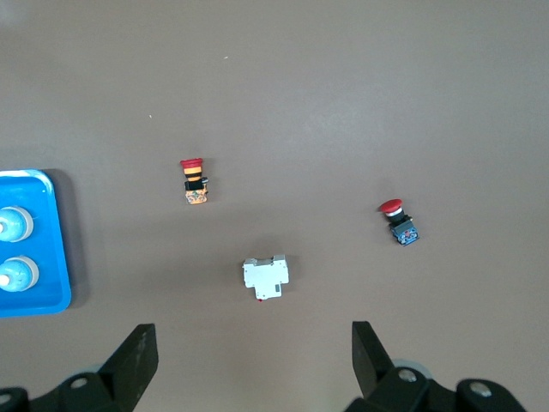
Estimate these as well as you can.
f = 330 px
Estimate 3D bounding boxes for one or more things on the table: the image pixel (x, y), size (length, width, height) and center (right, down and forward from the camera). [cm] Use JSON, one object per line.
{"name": "blue black toy figure", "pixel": [401, 226], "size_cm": [8.1, 3.9, 3.0], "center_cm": [21.8, 2.7, 58.3]}

